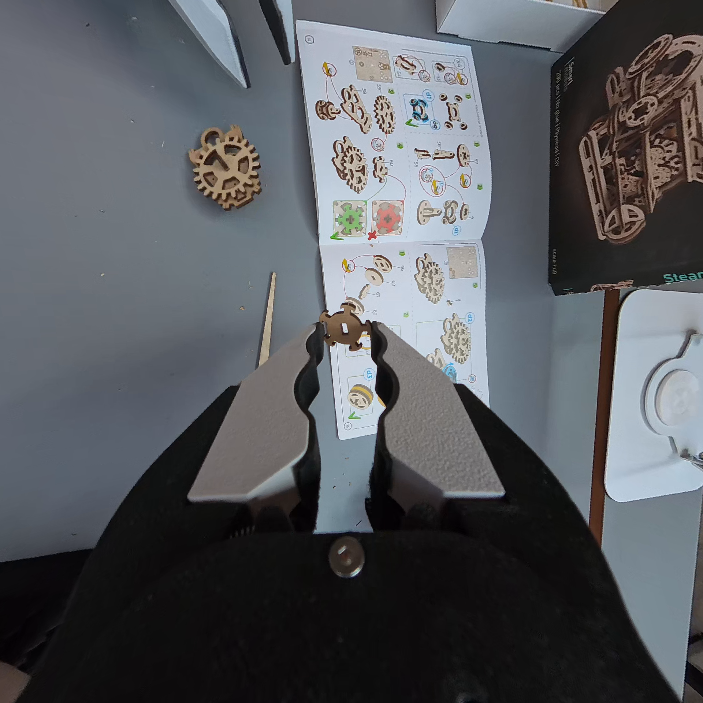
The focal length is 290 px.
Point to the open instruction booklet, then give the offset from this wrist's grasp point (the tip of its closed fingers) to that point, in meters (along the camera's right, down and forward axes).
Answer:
(399, 171), offset (0.037, -0.120, 0.065)

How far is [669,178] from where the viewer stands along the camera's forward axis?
0.186 m

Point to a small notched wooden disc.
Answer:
(342, 328)

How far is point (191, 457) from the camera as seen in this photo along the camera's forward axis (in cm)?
7.2

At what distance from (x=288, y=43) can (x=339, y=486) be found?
0.962ft

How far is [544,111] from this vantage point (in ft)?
0.857

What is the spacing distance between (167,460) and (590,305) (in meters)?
0.364

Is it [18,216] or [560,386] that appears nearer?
[18,216]

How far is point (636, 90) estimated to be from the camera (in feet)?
0.654

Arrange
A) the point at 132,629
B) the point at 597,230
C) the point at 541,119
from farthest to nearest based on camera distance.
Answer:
the point at 541,119, the point at 597,230, the point at 132,629

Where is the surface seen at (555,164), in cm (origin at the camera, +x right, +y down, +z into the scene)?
(18.1, -16.5, 26.1)

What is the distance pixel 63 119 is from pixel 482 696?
302 millimetres

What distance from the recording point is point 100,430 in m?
0.197

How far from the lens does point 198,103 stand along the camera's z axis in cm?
19.6

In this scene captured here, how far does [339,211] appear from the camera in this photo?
8.39 inches

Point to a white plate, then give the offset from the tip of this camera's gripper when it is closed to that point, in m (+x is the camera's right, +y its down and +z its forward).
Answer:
[662, 399], offset (0.328, 0.064, 0.157)

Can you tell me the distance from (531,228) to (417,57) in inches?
6.53

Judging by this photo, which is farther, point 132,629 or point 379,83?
point 379,83

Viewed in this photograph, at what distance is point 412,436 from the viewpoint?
3.03 inches

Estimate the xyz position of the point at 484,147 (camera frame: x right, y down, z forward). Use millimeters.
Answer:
(106, -162, 234)
